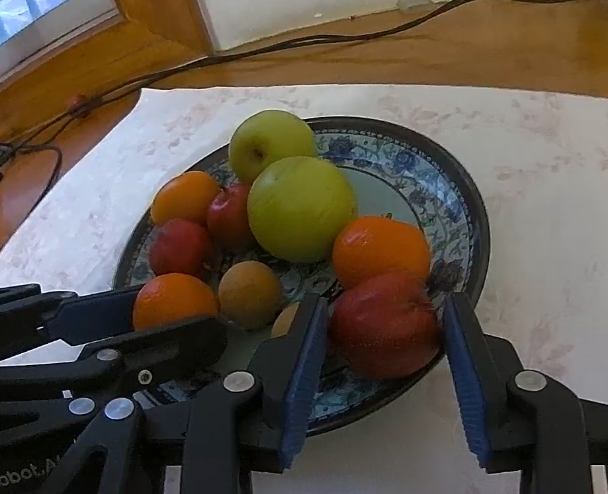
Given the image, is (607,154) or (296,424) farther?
(607,154)

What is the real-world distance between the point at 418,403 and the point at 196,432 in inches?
3.50

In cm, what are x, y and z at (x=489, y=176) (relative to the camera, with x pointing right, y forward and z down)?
(9.3, 19.0, -3.5)

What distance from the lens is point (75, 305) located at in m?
0.147

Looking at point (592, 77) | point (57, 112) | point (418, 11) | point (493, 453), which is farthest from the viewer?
point (57, 112)

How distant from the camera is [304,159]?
163 mm

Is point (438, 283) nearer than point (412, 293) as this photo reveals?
No

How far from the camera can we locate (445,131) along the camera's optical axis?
224mm

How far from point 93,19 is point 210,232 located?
19.99 inches

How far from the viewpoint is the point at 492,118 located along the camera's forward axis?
22.0 cm

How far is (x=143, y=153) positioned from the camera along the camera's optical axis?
1.008ft

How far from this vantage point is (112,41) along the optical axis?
0.414m

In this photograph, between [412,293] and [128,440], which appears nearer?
[128,440]

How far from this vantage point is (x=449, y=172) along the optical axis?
0.175 m

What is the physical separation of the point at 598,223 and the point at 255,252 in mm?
159

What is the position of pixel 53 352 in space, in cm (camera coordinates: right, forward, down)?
(-14.6, 19.9, 6.3)

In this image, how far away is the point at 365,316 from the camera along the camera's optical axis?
11.3 cm

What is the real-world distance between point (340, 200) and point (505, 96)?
6.30 inches

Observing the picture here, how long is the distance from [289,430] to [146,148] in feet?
0.949

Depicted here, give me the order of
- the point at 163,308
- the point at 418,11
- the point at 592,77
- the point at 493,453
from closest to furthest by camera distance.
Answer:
1. the point at 493,453
2. the point at 163,308
3. the point at 592,77
4. the point at 418,11

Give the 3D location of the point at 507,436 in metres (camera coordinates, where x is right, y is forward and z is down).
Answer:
(0.037, 0.065, 0.038)

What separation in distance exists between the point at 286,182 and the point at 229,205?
3.6 centimetres

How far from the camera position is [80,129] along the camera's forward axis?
1.397 feet
